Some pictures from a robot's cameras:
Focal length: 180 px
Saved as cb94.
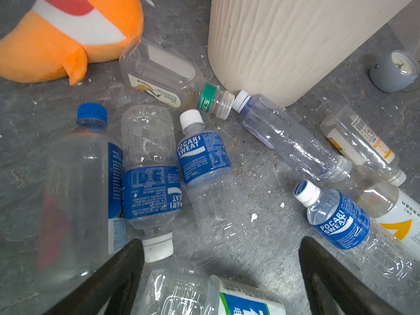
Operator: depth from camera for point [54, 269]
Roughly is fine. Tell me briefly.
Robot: Around 16 centimetres.
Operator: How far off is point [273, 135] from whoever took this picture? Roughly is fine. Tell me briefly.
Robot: That's 26 centimetres.
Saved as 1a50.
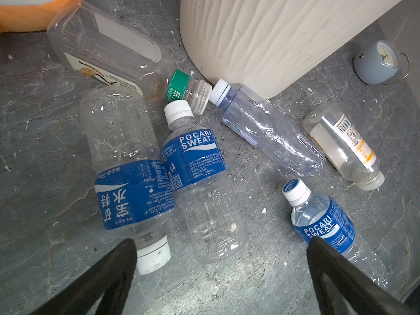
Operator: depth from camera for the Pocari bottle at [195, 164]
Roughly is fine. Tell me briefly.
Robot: Roughly 17 centimetres.
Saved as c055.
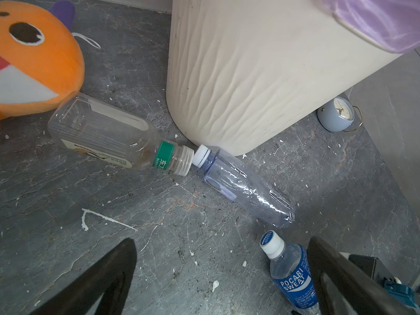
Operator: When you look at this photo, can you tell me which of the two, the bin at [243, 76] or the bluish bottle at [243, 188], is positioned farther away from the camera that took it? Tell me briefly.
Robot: The bluish bottle is further away.
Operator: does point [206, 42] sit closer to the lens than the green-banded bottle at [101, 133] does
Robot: yes
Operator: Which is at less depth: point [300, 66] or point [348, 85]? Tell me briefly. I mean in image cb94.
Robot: Point [300, 66], by the look of it.
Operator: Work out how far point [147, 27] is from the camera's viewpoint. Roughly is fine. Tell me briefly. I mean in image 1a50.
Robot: Looks like 26 centimetres.
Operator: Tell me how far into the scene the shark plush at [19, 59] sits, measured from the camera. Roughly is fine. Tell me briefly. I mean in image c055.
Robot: About 18 centimetres.
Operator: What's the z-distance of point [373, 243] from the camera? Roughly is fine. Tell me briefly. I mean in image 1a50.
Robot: 29 centimetres.
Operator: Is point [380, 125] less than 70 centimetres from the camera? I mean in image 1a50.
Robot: yes
